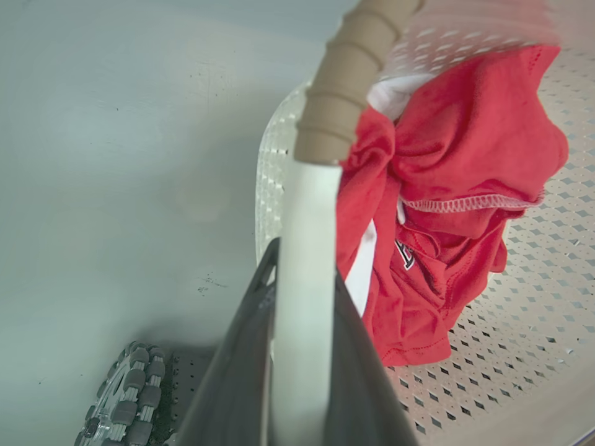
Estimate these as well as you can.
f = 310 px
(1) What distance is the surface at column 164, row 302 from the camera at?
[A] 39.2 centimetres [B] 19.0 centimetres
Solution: A
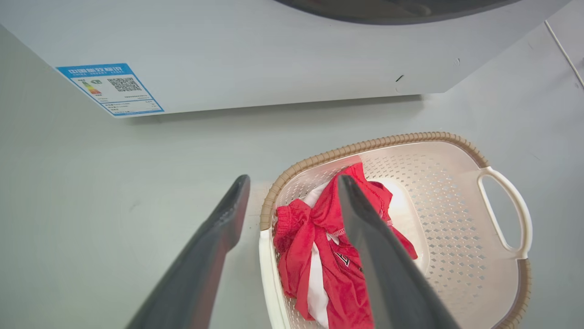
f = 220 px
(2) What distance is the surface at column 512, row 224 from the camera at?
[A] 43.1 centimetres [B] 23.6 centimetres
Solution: A
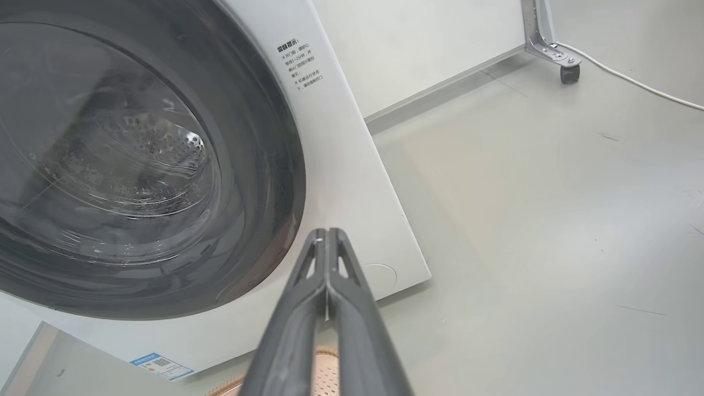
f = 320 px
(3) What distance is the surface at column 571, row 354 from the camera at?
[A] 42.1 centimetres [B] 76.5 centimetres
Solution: A
